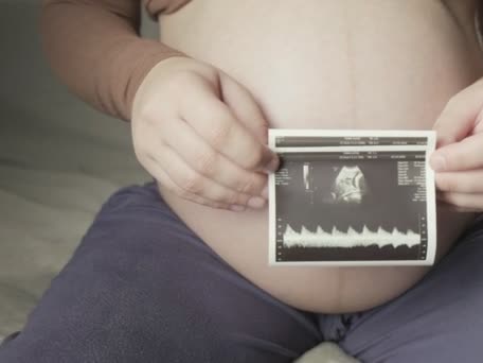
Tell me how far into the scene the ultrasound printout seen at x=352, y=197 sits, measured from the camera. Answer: 761 mm.
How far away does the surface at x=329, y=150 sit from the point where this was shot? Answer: 751 mm.
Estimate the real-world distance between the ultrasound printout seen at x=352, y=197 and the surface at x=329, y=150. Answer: 36 mm.
